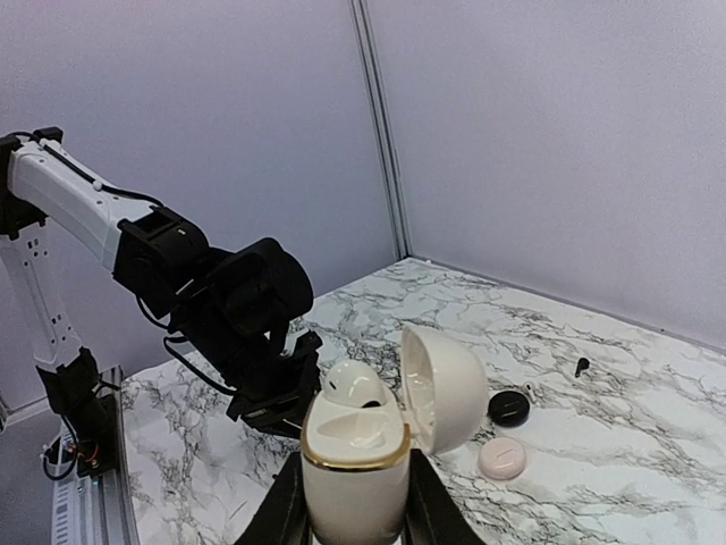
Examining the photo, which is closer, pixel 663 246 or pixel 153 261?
pixel 153 261

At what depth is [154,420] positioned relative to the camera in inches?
20.12

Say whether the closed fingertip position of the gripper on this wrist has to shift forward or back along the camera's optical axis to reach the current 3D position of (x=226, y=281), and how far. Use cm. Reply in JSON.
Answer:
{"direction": "forward", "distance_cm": 20.8}

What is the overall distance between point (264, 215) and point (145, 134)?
0.301 m

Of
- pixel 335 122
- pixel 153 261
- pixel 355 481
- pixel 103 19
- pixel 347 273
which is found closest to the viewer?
pixel 355 481

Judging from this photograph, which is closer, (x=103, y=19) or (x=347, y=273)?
(x=103, y=19)

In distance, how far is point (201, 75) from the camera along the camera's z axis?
2.196 ft

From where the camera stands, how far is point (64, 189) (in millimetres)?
294

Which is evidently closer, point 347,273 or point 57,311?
point 57,311

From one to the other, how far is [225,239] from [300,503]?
2.453ft

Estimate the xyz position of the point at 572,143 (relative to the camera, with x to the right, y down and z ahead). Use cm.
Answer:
(34.7, -19.8, 52.9)

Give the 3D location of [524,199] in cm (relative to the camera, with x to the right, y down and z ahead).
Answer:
(30.9, -12.6, 64.9)

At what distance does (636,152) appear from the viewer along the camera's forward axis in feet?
1.442

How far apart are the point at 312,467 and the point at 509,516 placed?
1.060 feet

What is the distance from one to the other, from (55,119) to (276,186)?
1.576 ft

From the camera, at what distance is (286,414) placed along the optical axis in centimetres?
35.1

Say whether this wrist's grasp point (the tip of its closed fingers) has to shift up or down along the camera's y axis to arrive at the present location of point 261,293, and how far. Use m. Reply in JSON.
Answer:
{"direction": "up", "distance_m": 0.033}

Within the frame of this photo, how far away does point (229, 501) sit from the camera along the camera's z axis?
1.184 feet

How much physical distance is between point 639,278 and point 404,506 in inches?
23.86

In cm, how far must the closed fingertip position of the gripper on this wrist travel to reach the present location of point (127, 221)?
29.8

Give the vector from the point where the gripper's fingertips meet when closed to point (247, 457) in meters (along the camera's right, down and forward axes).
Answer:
(-0.128, 0.175, 0.331)

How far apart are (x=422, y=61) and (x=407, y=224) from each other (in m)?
0.400

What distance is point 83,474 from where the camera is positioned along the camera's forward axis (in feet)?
1.307

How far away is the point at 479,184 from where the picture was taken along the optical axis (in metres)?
0.729

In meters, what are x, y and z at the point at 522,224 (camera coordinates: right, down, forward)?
(0.312, -0.083, 0.670)

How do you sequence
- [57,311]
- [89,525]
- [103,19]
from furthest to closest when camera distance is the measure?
[103,19] > [57,311] > [89,525]

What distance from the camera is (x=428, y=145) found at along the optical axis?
32.05 inches
